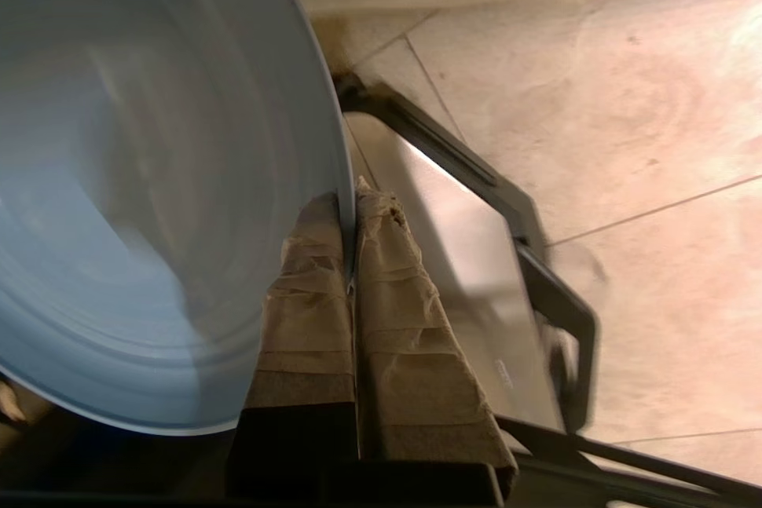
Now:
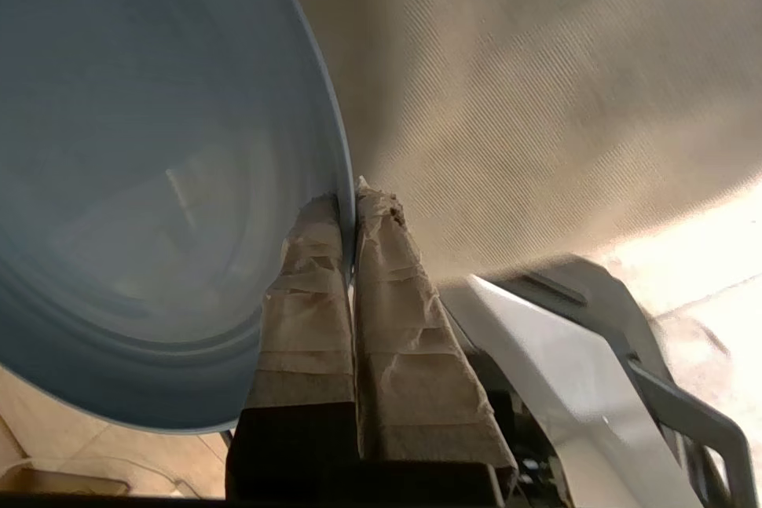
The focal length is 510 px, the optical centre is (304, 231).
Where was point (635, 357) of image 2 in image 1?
[524, 241]
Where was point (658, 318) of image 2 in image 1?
[555, 246]
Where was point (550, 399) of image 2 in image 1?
[444, 269]
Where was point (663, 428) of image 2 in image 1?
[536, 312]
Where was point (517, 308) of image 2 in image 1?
[433, 175]
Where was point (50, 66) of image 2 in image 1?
out of view
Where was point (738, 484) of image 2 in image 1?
[581, 367]
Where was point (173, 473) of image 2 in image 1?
hidden
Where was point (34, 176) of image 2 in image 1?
out of view
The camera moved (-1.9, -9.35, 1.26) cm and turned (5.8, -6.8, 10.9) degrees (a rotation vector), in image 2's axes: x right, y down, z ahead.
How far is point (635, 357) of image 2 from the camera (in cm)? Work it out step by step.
Match in image 1: (524, 241)
Lens distortion: small
Corrected for the turn = (524, 241) rotated by (-5.8, 6.8, -10.9) degrees = (603, 244)
Disparity in y = 244 - 357 = -113 px
Pixels from centre = 244 - 231 = 13 px
Depth = (focal length × move down - pixels from centre × move ahead) / disparity = (510 × (-9.35) - 13 × 1.26) / (-113) = (-4768.5 - 16.38) / (-113) = -4784.88 / (-113) = 42.3 cm
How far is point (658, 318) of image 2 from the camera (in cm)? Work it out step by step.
Match in image 1: (555, 246)
Lens distortion: small
Corrected for the turn = (555, 246) rotated by (-5.8, 6.8, -10.9) degrees = (639, 243)
Disparity in y = 243 - 318 = -75 px
Pixels from centre = 243 - 231 = 12 px
Depth = (focal length × move down - pixels from centre × move ahead) / disparity = (510 × (-9.35) - 12 × 1.26) / (-75) = (-4768.5 - 15.12) / (-75) = -4783.62 / (-75) = 63.8 cm
